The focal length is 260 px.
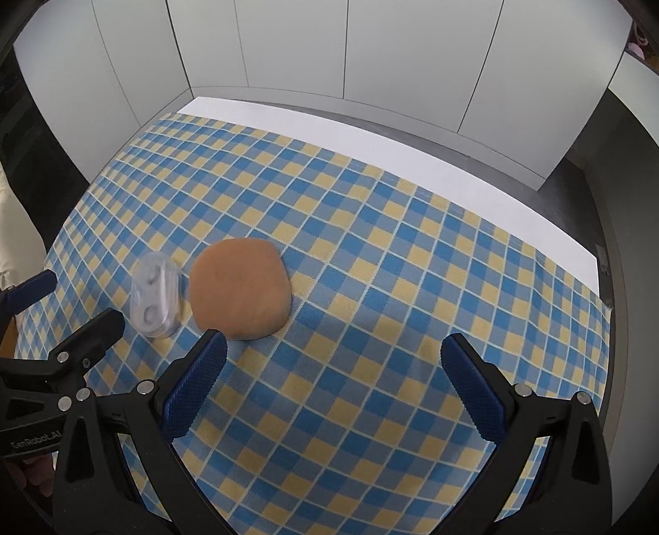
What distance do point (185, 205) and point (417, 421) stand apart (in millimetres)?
227

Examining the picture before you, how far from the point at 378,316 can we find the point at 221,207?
13.9cm

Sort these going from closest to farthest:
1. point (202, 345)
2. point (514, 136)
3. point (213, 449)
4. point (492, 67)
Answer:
1. point (202, 345)
2. point (213, 449)
3. point (492, 67)
4. point (514, 136)

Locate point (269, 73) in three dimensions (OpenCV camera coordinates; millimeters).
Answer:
(-262, -831, 856)

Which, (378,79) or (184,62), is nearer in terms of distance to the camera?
(378,79)

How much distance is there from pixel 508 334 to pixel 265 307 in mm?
159

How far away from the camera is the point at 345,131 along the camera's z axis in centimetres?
22.0

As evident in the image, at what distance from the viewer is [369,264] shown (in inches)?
6.42

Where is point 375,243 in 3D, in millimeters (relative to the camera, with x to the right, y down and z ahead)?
(31, -16, 170)

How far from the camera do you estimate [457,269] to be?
162 mm

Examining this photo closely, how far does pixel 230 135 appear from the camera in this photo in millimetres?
220

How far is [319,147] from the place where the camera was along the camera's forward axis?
0.685 feet

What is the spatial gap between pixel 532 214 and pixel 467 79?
0.753 meters

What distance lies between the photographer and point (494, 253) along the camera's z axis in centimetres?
16.8

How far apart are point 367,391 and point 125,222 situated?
0.783ft

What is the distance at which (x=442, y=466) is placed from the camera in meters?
0.108

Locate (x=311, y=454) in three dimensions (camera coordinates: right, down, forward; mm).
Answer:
(-10, 104, 115)

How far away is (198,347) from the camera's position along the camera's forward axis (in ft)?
0.293

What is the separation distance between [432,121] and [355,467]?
103.7cm

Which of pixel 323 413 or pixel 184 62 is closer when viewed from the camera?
pixel 323 413

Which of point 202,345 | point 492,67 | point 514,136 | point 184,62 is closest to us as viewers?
point 202,345

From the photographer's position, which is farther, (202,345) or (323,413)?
(323,413)

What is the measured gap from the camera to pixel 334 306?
0.152 metres
